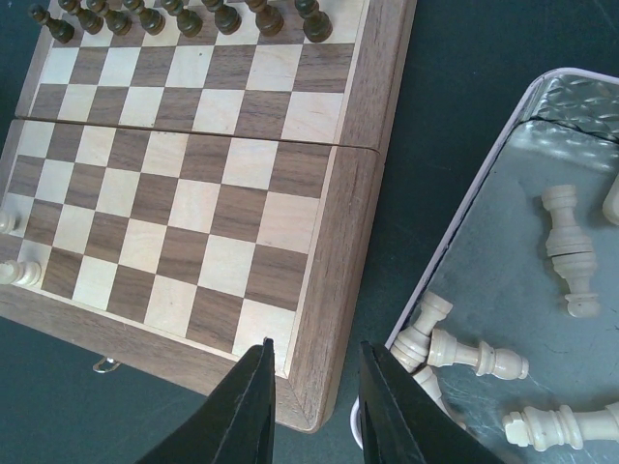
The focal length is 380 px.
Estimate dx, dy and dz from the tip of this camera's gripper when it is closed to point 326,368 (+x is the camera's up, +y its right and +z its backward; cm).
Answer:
(-3.2, 0.7, -8.5)

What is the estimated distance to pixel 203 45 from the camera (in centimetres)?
23.9

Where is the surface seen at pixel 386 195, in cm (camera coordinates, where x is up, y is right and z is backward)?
(2.1, 4.5, -21.0)

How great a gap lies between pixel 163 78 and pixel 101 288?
5.55 inches

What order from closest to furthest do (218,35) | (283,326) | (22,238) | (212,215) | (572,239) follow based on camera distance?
(572,239), (283,326), (212,215), (218,35), (22,238)

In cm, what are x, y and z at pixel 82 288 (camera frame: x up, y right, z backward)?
(-3.6, -14.3, -24.1)

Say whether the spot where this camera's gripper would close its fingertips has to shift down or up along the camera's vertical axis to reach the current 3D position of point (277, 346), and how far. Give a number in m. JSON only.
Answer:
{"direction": "down", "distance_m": 0.024}

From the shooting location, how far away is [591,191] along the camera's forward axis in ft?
0.572

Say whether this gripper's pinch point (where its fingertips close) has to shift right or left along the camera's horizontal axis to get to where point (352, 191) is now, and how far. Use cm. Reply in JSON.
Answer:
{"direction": "right", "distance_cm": 2.1}

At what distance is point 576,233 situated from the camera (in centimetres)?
16.1

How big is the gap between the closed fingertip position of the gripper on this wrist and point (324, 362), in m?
0.091

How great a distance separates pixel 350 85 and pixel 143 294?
168 mm

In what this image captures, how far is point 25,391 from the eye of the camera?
0.902 feet

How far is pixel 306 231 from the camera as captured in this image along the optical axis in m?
0.195

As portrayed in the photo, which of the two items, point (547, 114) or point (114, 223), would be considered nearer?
point (547, 114)

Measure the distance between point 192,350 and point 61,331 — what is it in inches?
4.01

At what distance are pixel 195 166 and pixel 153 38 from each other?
106 millimetres

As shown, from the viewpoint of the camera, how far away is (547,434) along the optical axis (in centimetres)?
15.2

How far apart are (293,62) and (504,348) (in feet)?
0.609

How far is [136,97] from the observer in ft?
0.825

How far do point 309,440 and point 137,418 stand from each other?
0.116 meters

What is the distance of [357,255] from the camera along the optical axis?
0.616ft

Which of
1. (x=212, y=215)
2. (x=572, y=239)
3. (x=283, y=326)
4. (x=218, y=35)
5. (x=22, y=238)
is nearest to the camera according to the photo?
(x=572, y=239)

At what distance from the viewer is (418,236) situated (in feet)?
0.658

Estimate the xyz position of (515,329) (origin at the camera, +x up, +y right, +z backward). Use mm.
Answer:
(-45, 98, -176)

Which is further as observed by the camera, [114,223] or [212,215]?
[114,223]

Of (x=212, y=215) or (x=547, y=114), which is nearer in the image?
(x=547, y=114)
